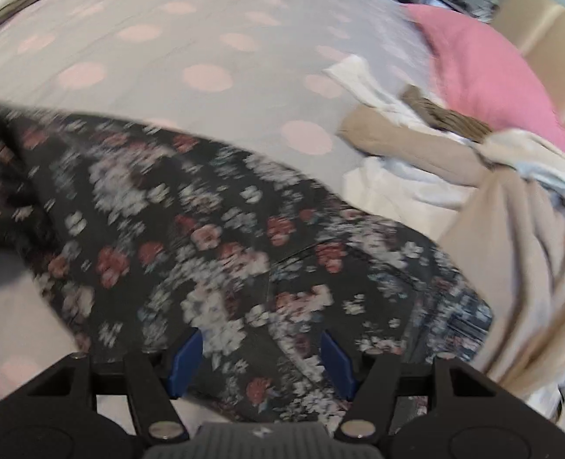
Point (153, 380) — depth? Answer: about 7.0 centimeters
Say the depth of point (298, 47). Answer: about 56.9 centimeters
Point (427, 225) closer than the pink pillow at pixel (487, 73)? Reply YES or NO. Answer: YES
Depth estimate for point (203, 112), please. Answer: about 38.7 centimeters
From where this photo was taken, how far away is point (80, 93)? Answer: about 34.2 centimeters
